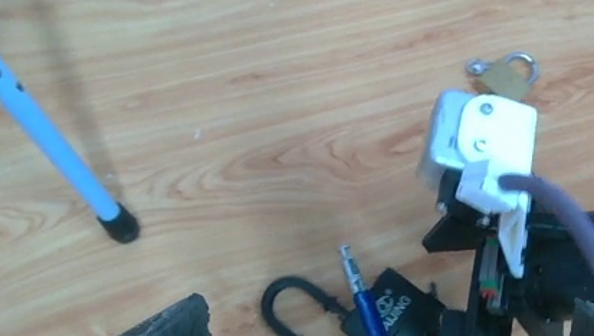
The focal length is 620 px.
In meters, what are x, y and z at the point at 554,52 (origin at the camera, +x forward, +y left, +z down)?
(0.520, -0.220, -0.100)

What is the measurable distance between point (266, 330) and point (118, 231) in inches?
4.37

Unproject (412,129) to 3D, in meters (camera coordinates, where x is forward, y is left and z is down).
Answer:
(0.475, -0.089, -0.029)

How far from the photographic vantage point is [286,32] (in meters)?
0.499

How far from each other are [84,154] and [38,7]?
0.118 m

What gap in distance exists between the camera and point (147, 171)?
44.1cm

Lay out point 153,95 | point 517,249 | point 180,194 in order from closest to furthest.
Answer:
point 517,249 < point 180,194 < point 153,95

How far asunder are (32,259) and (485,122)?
0.972 feet

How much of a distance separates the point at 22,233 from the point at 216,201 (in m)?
0.120

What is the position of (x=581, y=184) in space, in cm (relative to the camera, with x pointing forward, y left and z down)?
(47.1, -22.7, 1.2)

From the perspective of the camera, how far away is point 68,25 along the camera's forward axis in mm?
481

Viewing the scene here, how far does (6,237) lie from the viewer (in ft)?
1.360

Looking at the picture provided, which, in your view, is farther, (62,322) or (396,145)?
(396,145)

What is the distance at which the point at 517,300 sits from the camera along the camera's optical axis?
27.2 centimetres

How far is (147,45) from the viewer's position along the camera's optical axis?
48.1cm

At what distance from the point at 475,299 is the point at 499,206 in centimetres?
5.0

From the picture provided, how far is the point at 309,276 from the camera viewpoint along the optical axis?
42.1 cm

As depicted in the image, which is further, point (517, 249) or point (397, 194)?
point (397, 194)

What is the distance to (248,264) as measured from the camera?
421 millimetres

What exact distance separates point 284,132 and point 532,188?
0.249 m

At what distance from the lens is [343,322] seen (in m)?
0.402

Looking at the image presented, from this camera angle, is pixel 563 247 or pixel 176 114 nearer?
pixel 563 247

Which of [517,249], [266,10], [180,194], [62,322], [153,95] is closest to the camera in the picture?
[517,249]
